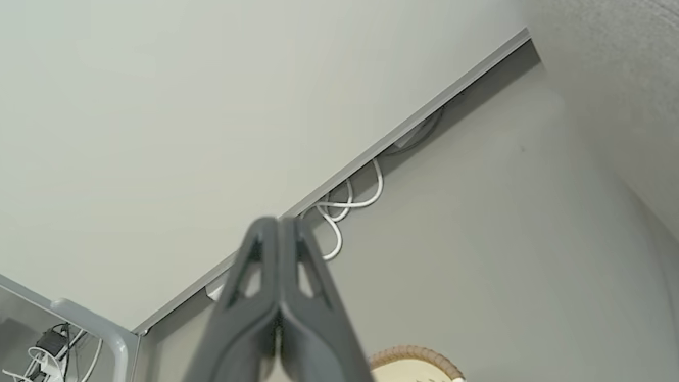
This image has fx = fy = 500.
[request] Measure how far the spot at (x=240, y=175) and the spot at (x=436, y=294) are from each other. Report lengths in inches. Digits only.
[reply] 14.2
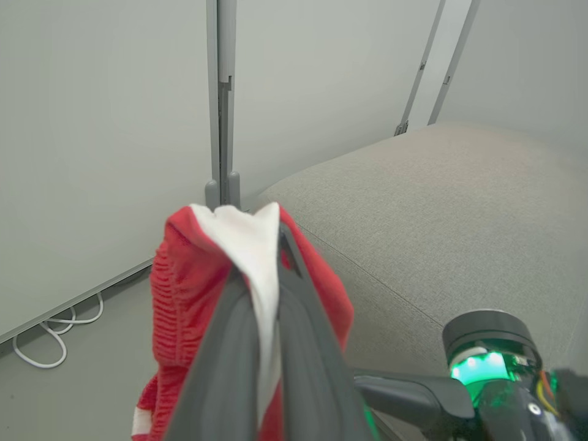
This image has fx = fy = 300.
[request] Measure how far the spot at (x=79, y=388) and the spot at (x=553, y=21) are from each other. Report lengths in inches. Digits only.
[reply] 67.5
